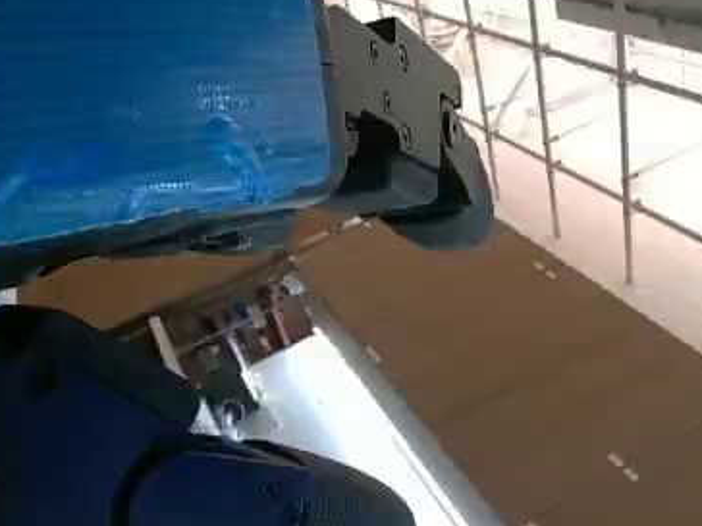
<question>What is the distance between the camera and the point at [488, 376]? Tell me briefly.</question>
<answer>The point at [488, 376] sits about 2.65 m away.</answer>
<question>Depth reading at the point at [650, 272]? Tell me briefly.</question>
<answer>Around 3.41 m.</answer>
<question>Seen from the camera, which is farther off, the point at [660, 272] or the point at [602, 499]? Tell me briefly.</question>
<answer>I think the point at [660, 272].</answer>
